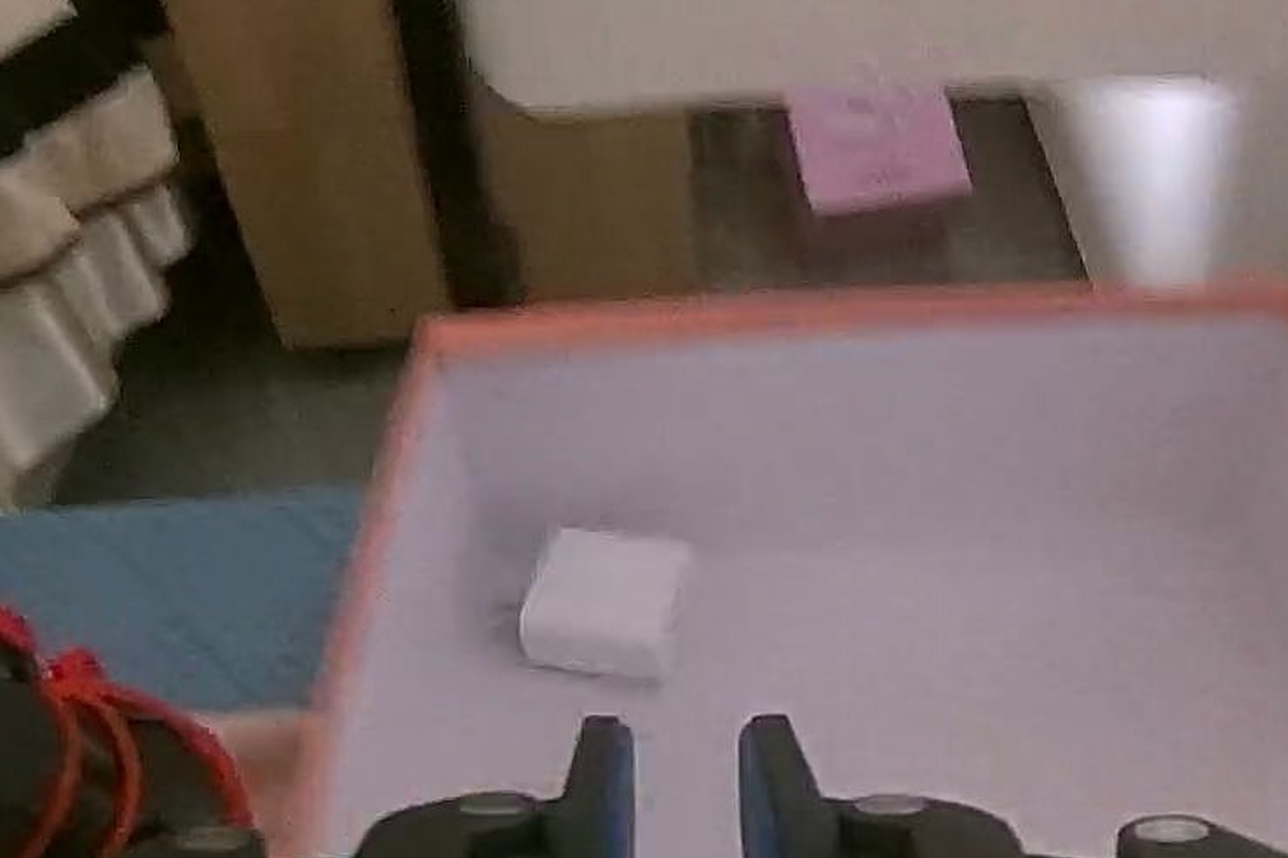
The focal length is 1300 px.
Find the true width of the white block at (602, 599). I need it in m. It's about 0.052 m across.
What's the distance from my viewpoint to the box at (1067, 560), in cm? 47.2 cm or so.
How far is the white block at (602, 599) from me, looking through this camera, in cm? Roughly 44.9 cm from the viewpoint.
